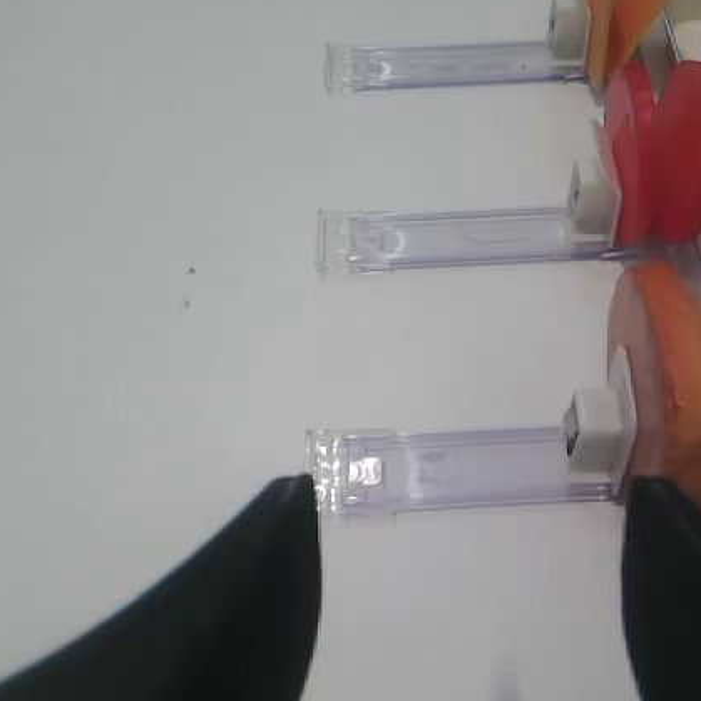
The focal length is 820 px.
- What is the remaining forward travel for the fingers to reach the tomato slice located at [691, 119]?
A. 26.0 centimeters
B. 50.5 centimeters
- A
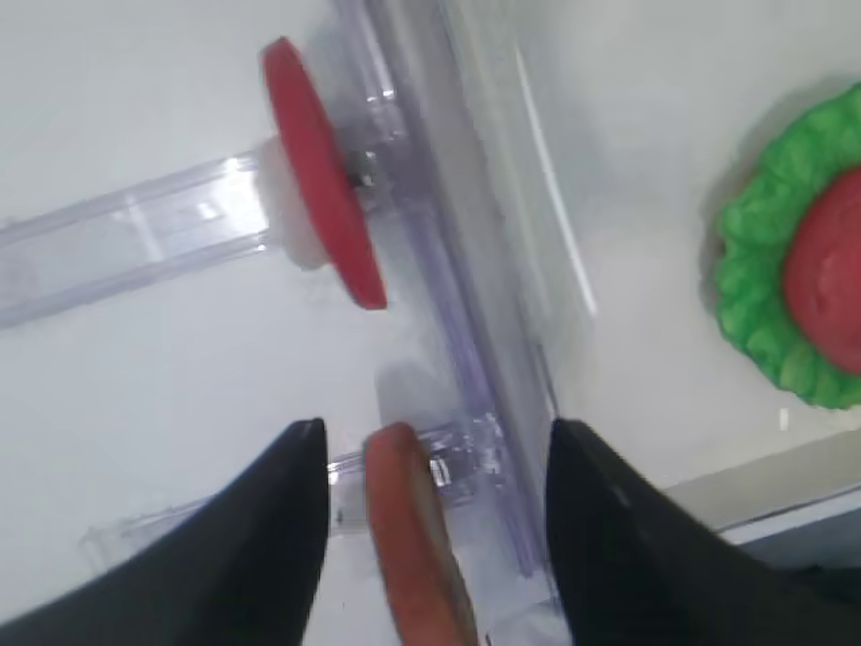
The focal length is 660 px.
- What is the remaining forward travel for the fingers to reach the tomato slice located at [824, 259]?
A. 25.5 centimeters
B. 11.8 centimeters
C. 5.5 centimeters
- B
